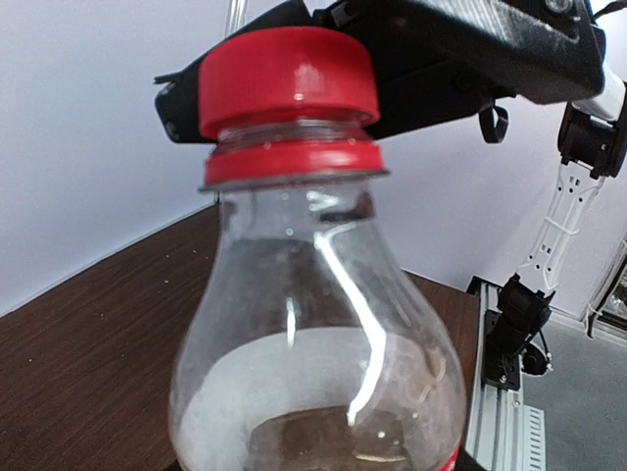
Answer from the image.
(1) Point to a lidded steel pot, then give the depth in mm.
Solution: no lidded steel pot in view
(2) How far from the point at x=480, y=352 is the point at x=62, y=154 (mm)?
Solution: 805
(3) Estimate depth: the point at x=63, y=89. Measure in mm.
Solution: 395
(4) Give a pixel on a bottle, and its distance along the optical axis in mm.
Solution: x=313, y=343, 53 mm
